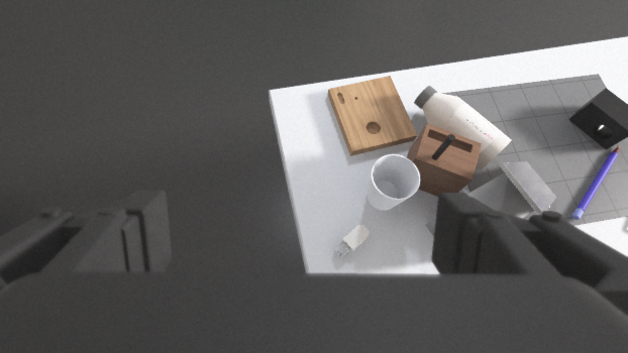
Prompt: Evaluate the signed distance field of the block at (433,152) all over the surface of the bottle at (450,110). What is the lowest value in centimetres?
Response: 0.5 centimetres

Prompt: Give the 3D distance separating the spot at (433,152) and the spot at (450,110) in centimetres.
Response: 7.8 centimetres

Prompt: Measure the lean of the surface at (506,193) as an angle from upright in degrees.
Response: 90°

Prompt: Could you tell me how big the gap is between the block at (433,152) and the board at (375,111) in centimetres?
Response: 1.0 centimetres

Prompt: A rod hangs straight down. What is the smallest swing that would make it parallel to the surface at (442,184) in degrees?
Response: 0°

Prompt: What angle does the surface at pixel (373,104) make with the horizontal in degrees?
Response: 0°

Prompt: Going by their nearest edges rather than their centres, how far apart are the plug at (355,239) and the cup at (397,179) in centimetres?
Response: 2.9 centimetres

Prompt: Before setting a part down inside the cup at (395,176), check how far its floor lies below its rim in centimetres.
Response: 5.6 centimetres

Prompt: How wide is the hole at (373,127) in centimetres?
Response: 1.9 centimetres

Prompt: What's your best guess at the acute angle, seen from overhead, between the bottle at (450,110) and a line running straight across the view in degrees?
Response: 46°

